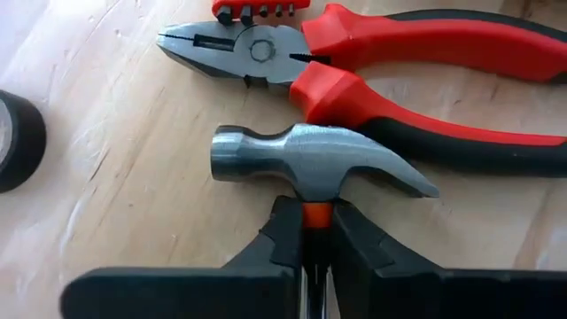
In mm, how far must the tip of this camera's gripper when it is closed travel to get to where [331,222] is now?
22

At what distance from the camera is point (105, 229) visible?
98 mm

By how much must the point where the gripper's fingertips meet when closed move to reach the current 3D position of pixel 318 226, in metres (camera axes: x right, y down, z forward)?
(0.000, 0.001, -0.021)

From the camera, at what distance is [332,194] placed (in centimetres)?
8.7

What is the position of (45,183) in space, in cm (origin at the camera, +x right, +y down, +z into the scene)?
(-8.4, 0.8, 10.0)

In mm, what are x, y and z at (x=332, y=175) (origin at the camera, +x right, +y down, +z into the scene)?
(14, 4, 86)

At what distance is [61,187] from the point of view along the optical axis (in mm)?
99

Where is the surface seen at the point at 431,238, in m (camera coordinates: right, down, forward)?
(0.047, 0.025, 0.091)

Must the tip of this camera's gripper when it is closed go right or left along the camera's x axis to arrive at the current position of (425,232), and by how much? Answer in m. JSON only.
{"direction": "right", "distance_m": 0.034}

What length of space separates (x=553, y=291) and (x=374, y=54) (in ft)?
0.25

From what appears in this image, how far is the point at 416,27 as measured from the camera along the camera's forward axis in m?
0.09

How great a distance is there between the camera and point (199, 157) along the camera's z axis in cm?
9.7

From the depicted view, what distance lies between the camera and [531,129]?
9.1 cm

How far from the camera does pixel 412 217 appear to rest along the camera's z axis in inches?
3.62

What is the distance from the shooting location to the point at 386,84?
0.312ft

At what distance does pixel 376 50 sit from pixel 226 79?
5.0 centimetres

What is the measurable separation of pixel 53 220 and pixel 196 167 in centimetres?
5.4

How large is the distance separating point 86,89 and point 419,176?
11.5 centimetres

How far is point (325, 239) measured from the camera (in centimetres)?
8.9

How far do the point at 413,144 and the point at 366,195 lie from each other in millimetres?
21

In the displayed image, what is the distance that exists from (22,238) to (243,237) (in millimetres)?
78
